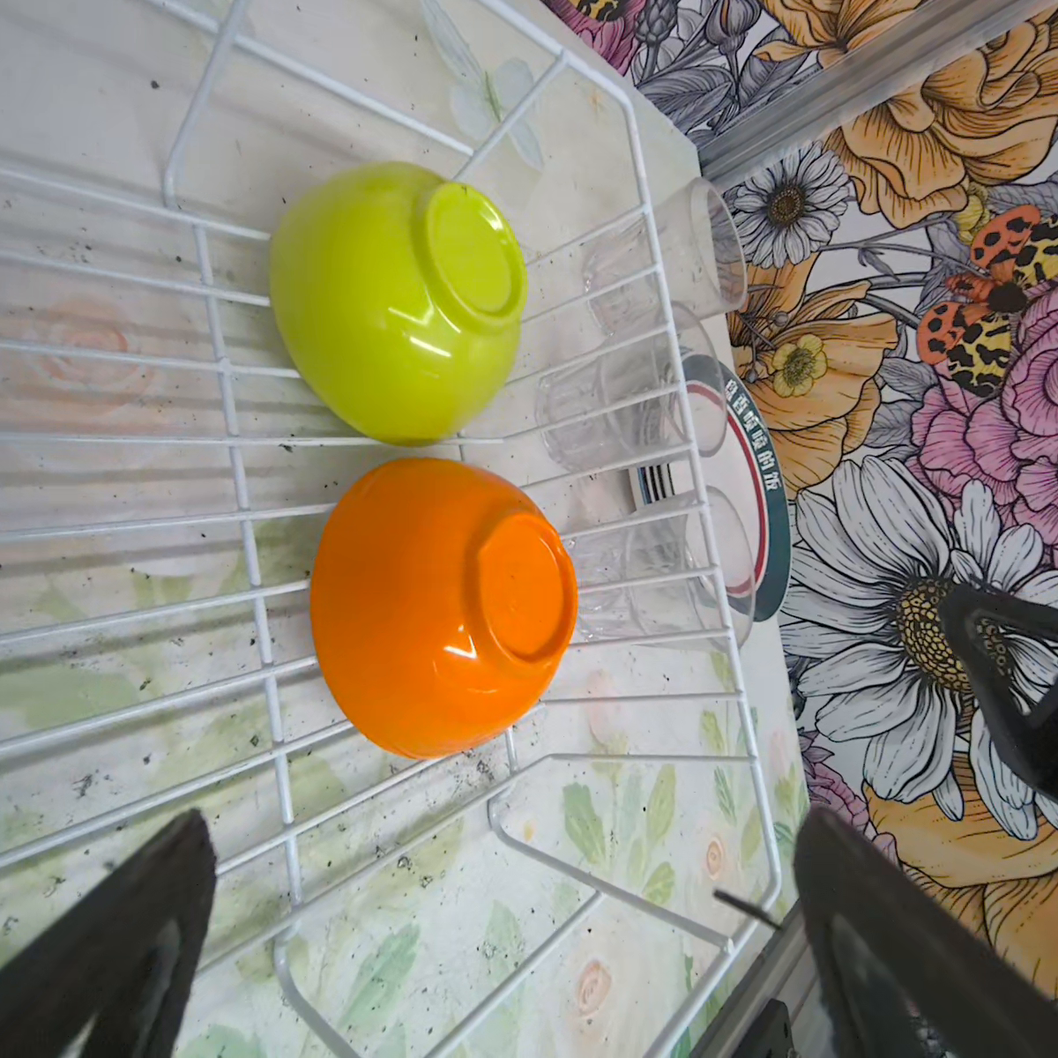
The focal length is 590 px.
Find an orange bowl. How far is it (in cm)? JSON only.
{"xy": [443, 575], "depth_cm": 20.2}
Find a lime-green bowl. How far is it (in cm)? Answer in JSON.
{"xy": [397, 255], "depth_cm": 20.9}
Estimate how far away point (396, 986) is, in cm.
24.4
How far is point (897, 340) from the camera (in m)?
0.588
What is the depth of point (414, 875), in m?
0.258
